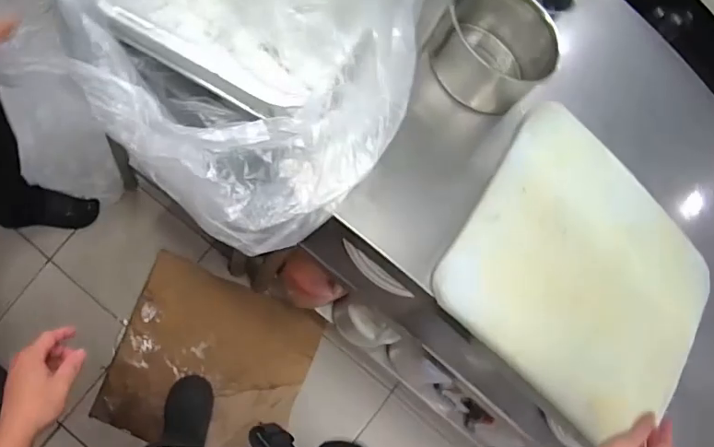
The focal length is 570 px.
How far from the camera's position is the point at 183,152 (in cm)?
57.5

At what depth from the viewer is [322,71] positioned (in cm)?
64.7

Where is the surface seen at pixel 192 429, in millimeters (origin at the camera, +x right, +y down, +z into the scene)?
(-377, 490, 1246)

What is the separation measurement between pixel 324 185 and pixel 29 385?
1.199 ft

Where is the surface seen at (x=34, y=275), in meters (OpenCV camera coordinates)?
(-0.818, 0.126, 1.282)

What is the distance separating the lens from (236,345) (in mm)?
1356

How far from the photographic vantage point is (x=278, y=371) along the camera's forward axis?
1363 millimetres

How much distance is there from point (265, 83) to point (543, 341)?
44.1 centimetres

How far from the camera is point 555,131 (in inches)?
28.66

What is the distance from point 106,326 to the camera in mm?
1301

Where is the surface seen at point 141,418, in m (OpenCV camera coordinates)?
(-0.509, 0.475, 1.246)

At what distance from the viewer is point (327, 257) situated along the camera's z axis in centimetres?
96.4

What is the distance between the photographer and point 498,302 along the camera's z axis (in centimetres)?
64.3

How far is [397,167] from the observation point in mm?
689
